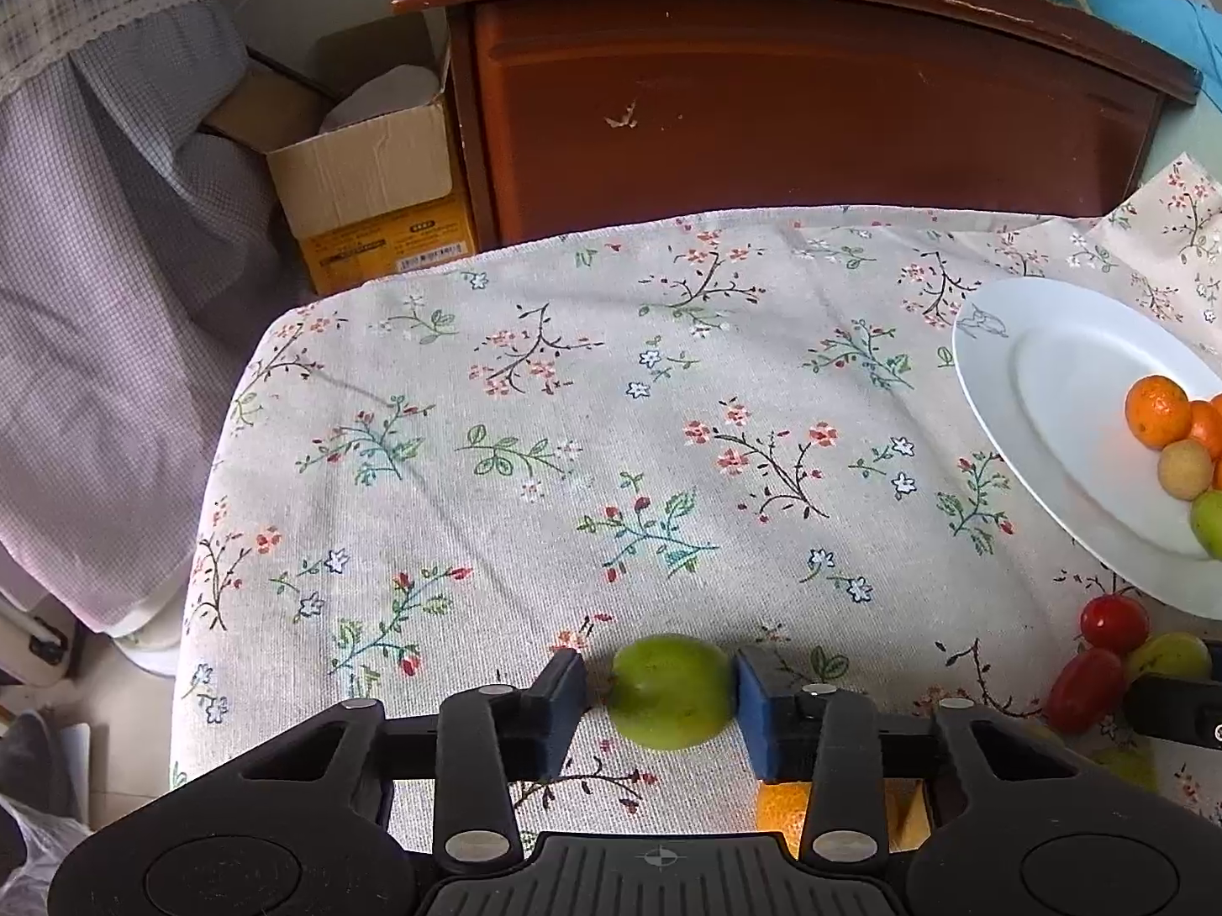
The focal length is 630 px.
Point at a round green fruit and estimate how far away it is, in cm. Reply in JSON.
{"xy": [672, 688], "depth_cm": 14.2}
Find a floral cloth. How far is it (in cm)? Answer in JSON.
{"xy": [714, 427], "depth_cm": 22.9}
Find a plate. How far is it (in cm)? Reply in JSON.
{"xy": [1050, 358], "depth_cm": 25.4}
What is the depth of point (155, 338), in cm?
28.7
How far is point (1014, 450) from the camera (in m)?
0.20
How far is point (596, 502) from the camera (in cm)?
20.6
